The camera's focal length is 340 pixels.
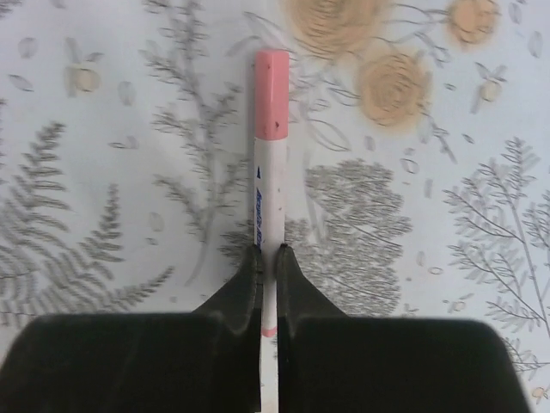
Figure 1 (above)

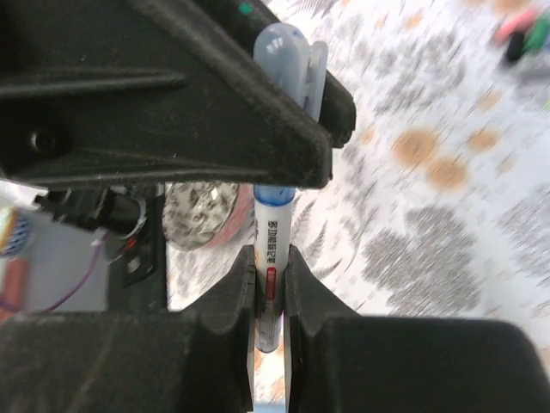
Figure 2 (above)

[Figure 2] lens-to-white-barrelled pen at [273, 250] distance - 0.113 m
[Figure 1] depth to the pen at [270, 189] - 0.133 m
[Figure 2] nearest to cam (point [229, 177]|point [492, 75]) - point [229, 177]
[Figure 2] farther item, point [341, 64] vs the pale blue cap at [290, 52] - point [341, 64]
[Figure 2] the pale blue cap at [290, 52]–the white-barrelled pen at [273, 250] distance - 0.063 m
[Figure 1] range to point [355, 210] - 0.152 m
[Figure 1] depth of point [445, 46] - 0.130 m
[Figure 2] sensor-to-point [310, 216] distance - 0.349 m
